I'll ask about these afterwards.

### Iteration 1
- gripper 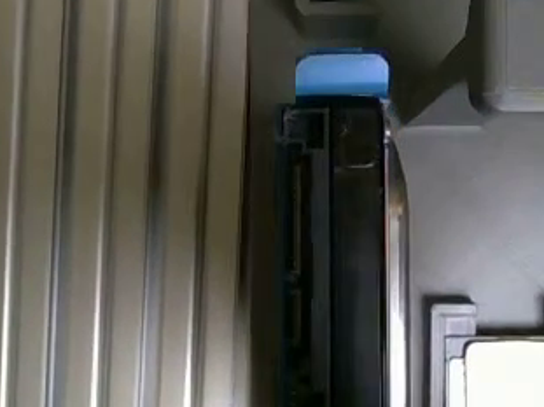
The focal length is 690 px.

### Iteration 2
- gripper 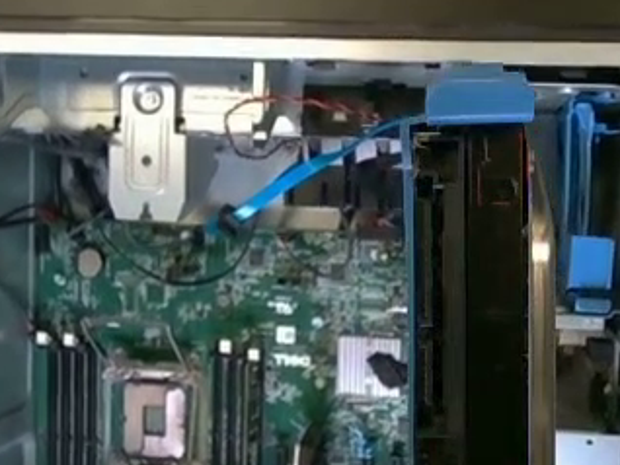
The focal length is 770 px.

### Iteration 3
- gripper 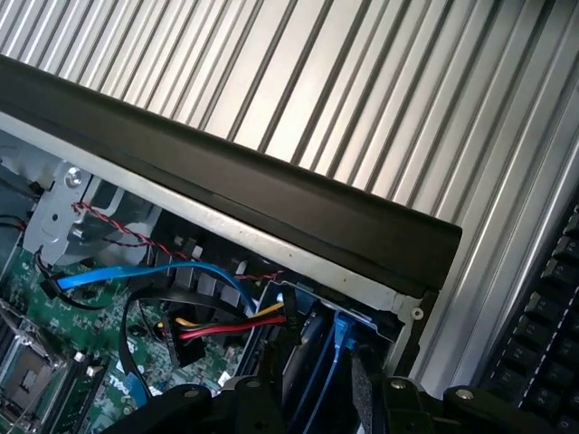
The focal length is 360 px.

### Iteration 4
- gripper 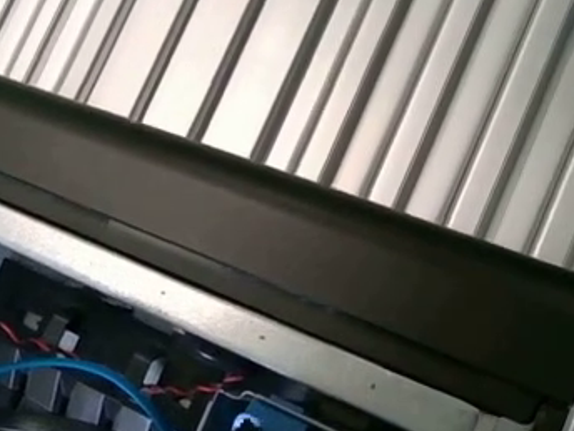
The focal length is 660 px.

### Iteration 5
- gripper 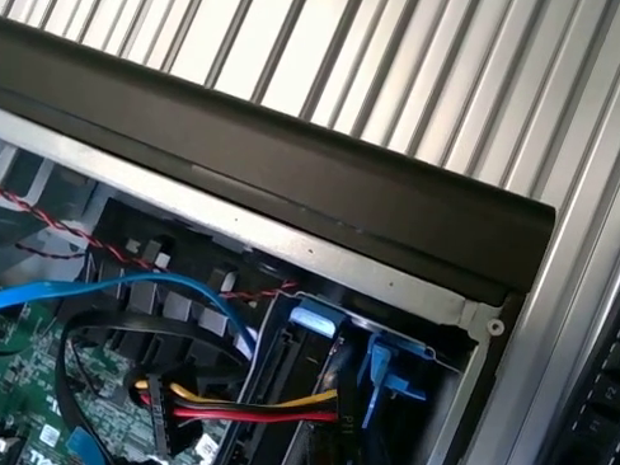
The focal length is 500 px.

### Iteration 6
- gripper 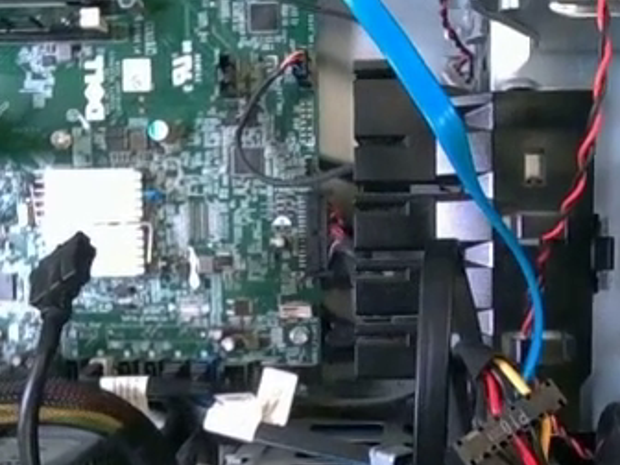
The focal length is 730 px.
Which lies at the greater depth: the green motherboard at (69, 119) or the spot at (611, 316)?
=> the green motherboard at (69, 119)
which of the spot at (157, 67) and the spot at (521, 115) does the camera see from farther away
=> the spot at (157, 67)
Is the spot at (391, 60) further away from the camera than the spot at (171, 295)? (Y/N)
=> N
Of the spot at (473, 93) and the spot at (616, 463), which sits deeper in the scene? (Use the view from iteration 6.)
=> the spot at (473, 93)
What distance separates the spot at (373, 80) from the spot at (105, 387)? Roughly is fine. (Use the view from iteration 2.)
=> 31 cm
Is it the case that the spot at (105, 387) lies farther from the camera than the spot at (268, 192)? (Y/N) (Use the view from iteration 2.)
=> Y
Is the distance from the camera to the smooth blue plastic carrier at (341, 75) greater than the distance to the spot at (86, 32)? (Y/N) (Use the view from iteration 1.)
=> N
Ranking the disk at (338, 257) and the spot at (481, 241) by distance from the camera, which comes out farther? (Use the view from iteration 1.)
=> the spot at (481, 241)
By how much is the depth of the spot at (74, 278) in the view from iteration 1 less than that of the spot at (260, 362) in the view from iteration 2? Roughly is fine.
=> 26 cm
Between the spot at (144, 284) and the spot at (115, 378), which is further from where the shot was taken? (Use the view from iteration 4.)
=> the spot at (115, 378)
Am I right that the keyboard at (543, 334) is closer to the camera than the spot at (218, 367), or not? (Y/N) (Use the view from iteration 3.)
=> Y
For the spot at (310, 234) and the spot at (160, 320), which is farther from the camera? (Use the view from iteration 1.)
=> the spot at (160, 320)
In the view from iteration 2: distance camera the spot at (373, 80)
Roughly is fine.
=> 44 cm
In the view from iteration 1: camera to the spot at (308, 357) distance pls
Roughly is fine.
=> 12 cm
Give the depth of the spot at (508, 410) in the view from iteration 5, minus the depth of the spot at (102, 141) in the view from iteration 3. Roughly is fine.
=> 9 cm
